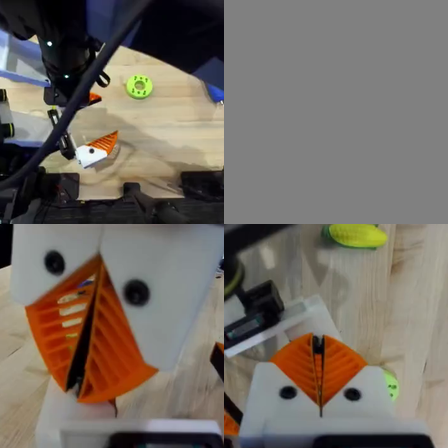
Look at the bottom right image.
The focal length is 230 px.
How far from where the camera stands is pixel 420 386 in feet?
1.551

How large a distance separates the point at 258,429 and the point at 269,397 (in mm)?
21

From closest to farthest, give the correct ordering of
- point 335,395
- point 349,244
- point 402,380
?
point 335,395 < point 349,244 < point 402,380

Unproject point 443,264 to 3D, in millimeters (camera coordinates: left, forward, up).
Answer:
(-165, 376, 111)

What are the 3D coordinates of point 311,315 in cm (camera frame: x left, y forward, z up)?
(2.0, 18.3, 1.6)

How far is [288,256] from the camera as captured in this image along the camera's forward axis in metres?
0.328

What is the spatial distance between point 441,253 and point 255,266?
0.278m

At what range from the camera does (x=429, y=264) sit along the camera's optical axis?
372 mm

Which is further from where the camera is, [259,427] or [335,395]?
[335,395]

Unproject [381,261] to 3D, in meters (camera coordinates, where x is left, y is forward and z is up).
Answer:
(-0.068, 0.356, 0.112)

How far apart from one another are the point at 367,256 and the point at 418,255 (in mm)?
80

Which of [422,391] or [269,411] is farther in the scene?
[422,391]

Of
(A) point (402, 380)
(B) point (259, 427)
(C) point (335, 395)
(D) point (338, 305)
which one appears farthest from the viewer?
(A) point (402, 380)

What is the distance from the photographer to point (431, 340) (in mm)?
432

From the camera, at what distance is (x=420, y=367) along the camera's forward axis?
1.487 feet

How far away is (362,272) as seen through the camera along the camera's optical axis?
357mm

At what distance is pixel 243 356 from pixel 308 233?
0.221 metres

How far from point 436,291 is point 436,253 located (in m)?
0.060

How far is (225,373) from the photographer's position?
0.387 meters

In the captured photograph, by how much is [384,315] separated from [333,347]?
23.2 cm

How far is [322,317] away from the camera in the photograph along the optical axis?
7.54 inches

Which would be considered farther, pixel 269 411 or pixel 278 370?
pixel 278 370

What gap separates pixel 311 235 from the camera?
0.322 m
